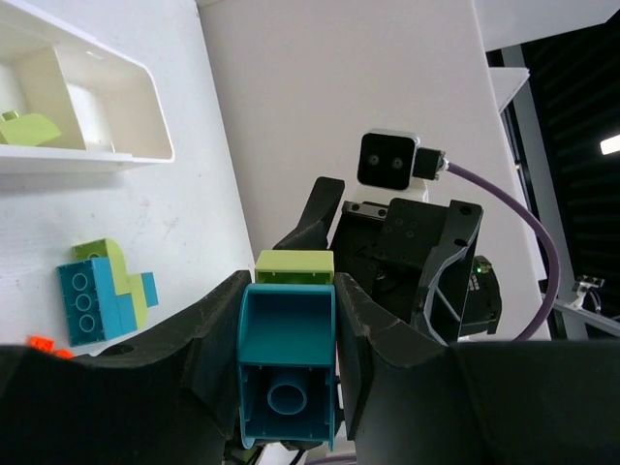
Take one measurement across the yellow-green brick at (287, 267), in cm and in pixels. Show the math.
Actual span ≈ 3.1 cm
Edge pixels: (255, 267), (333, 267)
Apparent span = 333 - 255 = 78 px
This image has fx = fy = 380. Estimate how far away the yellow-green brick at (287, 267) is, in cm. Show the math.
Depth = focal length · actual span / apparent span = 380 · 3.1 / 78 = 15.1 cm
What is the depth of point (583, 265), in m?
3.280
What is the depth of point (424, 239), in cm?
25.0
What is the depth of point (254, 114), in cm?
80.5
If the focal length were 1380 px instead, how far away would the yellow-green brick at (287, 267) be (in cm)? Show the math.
Depth = focal length · actual span / apparent span = 1380 · 3.1 / 78 = 54.8 cm
